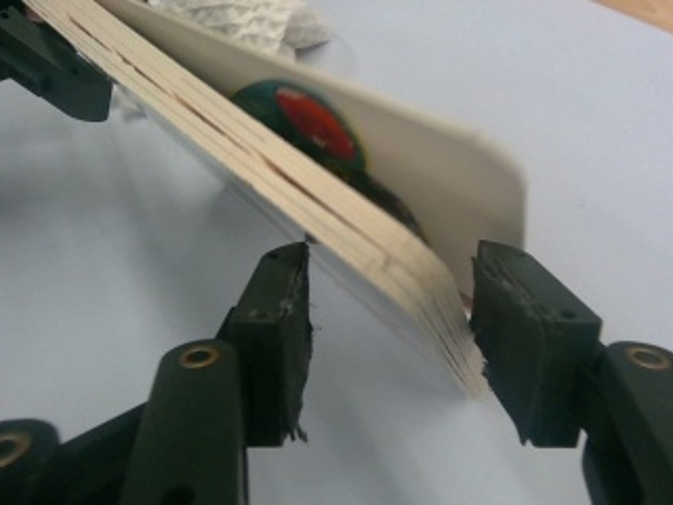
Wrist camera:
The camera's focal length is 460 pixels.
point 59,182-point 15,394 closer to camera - point 15,394
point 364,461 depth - 0.168m
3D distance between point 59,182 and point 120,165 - 0.039m
